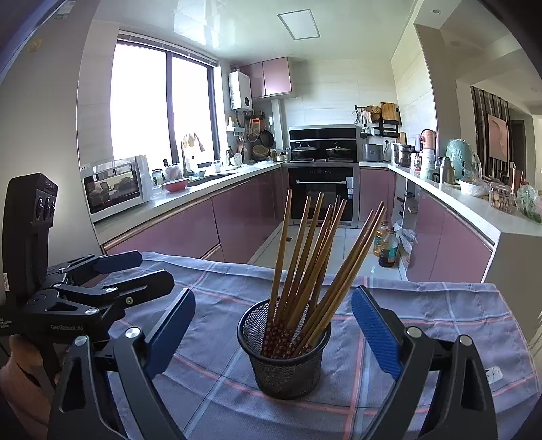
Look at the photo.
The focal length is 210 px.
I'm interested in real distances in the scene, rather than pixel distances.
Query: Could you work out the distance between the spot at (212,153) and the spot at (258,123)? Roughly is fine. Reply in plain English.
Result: The spot at (212,153) and the spot at (258,123) are 3 feet apart.
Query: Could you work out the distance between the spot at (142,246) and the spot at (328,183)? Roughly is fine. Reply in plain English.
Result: The spot at (142,246) and the spot at (328,183) are 7 feet apart.
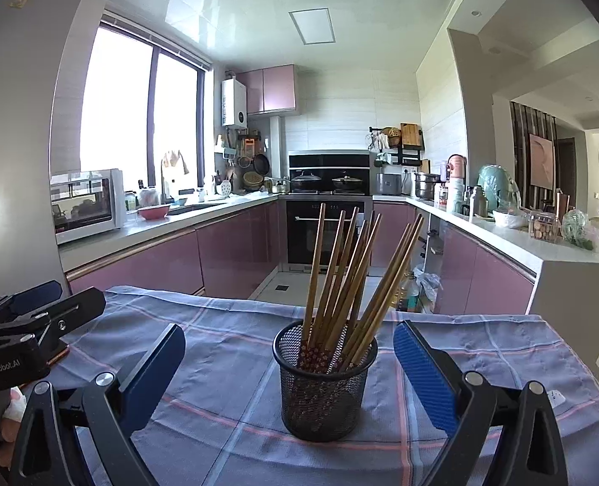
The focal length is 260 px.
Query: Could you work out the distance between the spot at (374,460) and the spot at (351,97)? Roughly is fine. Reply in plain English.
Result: The spot at (374,460) and the spot at (351,97) are 10 feet apart.
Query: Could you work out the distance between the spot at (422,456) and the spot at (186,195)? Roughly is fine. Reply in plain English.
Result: The spot at (422,456) and the spot at (186,195) are 7 feet apart.
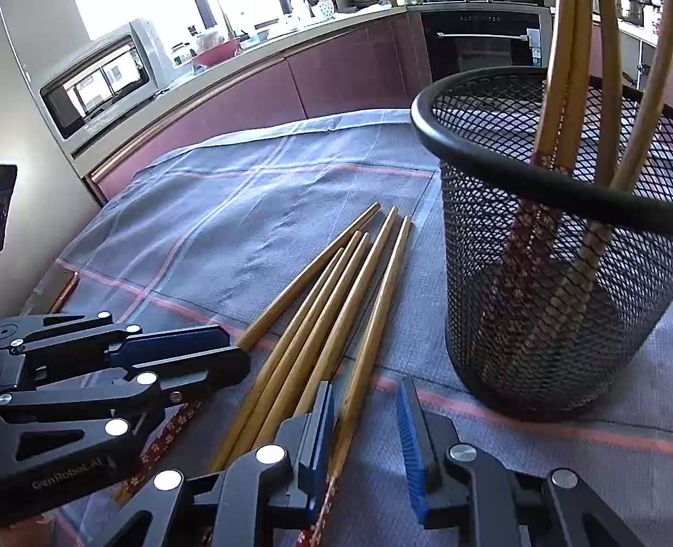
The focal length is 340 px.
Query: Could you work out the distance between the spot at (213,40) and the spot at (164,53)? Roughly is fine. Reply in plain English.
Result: The spot at (213,40) and the spot at (164,53) are 2 feet apart.
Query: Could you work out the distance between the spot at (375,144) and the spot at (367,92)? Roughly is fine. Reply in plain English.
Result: The spot at (375,144) and the spot at (367,92) are 5 feet apart.
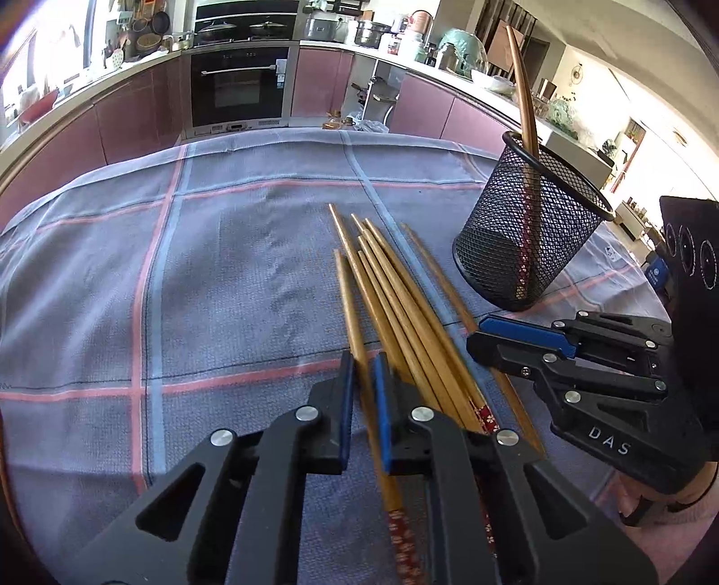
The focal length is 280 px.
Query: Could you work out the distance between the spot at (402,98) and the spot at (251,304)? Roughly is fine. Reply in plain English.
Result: The spot at (402,98) and the spot at (251,304) are 4 feet apart.
